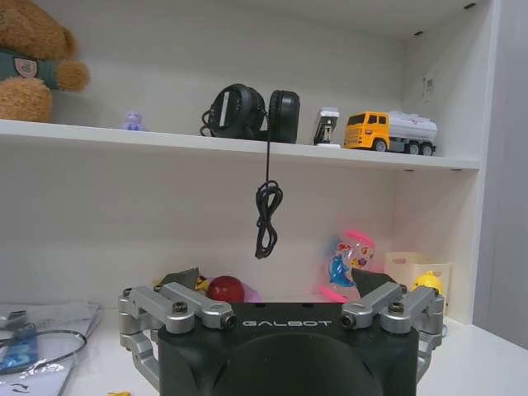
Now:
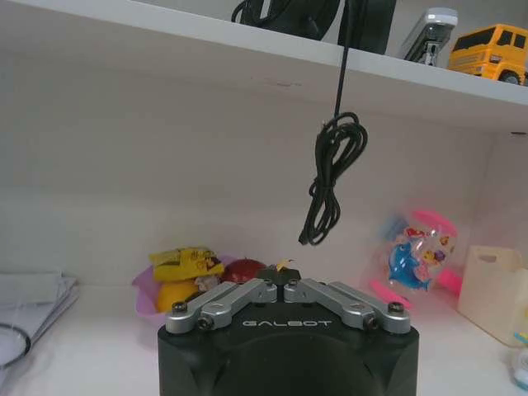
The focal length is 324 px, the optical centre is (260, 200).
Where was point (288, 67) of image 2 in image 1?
[238, 152]
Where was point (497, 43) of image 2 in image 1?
[367, 122]
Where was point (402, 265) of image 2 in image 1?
[338, 271]
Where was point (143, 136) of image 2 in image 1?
[145, 195]
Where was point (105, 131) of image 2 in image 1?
[117, 194]
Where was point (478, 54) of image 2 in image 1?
[358, 129]
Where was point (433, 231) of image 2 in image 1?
[358, 244]
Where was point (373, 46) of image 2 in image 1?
[287, 135]
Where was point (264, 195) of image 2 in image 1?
[234, 229]
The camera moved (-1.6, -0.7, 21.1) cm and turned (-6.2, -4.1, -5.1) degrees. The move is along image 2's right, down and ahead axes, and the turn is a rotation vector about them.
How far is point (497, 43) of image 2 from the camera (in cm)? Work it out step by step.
Same point in image 1: (367, 122)
Lens distortion: small
Corrected for the turn = (367, 122) rotated by (6.2, 4.1, 5.1) degrees = (406, 93)
Shift in x = 406 - 497 = -91 px
Pixels from centre = 406 - 260 = 146 px
Depth = (focal length * move right - pixels from centre * move ahead) / shift = (324 * (-1.6) - 146 * 21.1) / (-91) = (-518.4 - 3080.6) / (-91) = -3599 / (-91) = 39.5 cm
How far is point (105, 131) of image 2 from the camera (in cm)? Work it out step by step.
Same point in image 1: (117, 194)
Lens distortion: small
Corrected for the turn = (117, 194) rotated by (6.2, 4.1, 5.1) degrees = (145, 148)
Shift in x = 145 - 105 = 40 px
Pixels from centre = 145 - 260 = -115 px
Depth = (focal length * move right - pixels from centre * move ahead) / shift = (324 * (-1.6) - (-115) * 21.1) / 40 = (-518.4 - (-2426.5)) / 40 = 1908.1 / 40 = 47.7 cm
